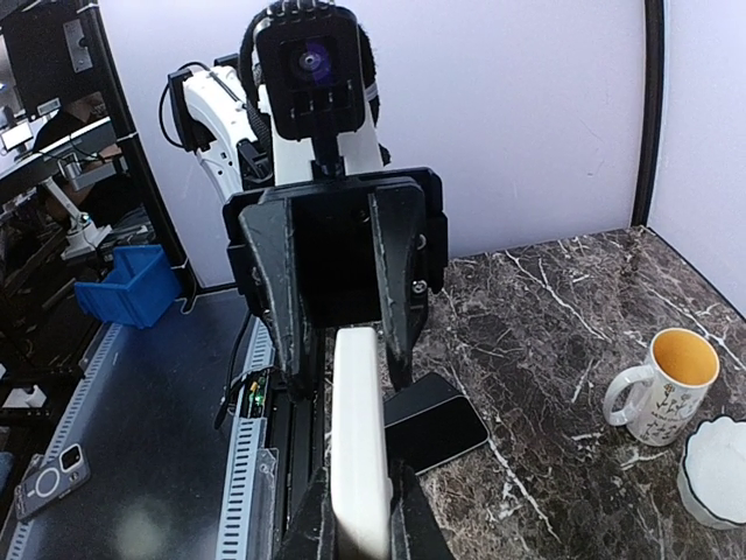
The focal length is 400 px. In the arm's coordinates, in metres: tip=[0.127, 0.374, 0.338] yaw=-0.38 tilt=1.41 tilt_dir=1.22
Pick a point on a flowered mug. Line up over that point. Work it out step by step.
Flowered mug: at (674, 350)
Where the gripper would land: (363, 484)
Error right in the image ≈ 0.330 m
Error up in the image ≈ 0.205 m
Image right, in the arm's axes = (cos(yaw), sin(yaw)) = (cos(-0.38), sin(-0.38)) = (0.929, -0.371)
Image up, in the arm's axes = (-sin(yaw), cos(yaw)) = (0.371, 0.929)
Move = error right × image right + error up × image up = 0.330 × (0.929, -0.371) + 0.205 × (0.371, 0.929) = (0.383, 0.068) m
Target = tip + move = (0.127, 0.374) + (0.383, 0.068) = (0.510, 0.442) m
Length of the move = √(0.383² + 0.068²) = 0.389 m
Lined up before moving (within 0.02 m)? 0.389 ≥ 0.02, so no
